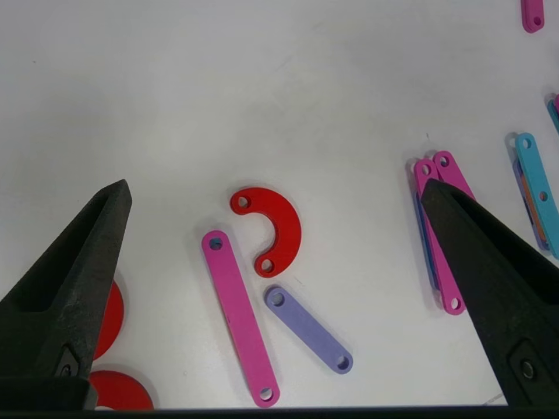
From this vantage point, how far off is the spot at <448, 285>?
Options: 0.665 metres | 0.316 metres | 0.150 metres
0.316 metres
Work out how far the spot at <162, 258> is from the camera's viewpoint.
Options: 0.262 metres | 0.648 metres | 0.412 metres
0.262 metres
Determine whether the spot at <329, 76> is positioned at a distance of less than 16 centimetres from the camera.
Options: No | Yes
No
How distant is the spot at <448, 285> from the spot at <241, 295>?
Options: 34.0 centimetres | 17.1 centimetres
17.1 centimetres
